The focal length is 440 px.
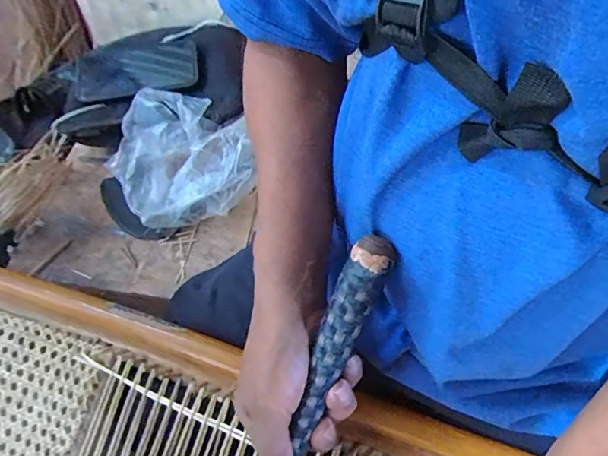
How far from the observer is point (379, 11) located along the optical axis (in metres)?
0.216

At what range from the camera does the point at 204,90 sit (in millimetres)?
638

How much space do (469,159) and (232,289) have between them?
0.278m

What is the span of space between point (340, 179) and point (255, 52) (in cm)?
11.7

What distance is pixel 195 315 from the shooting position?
0.447m

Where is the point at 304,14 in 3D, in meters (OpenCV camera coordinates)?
(0.003, -0.150, 0.314)

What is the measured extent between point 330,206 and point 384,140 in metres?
0.090

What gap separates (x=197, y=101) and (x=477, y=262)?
0.476m

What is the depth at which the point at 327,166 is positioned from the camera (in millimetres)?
337

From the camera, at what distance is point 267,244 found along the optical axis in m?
0.313

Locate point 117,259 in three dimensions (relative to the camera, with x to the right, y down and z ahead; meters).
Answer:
(-0.228, 0.040, 0.587)

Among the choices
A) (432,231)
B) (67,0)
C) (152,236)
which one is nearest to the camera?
(432,231)

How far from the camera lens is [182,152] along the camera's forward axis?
1.961 ft

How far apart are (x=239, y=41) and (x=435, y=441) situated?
0.608m

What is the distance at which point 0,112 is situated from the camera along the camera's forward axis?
1.024 m

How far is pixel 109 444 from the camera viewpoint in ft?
1.370

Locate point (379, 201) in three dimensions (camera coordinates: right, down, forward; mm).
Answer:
(49, -17, 270)

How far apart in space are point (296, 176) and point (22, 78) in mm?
1038

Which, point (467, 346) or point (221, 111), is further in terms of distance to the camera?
point (221, 111)

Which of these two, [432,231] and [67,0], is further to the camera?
[67,0]

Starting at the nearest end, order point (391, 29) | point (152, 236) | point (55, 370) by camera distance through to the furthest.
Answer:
1. point (391, 29)
2. point (55, 370)
3. point (152, 236)

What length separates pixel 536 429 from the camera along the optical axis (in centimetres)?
29.8

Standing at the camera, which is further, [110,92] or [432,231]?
[110,92]
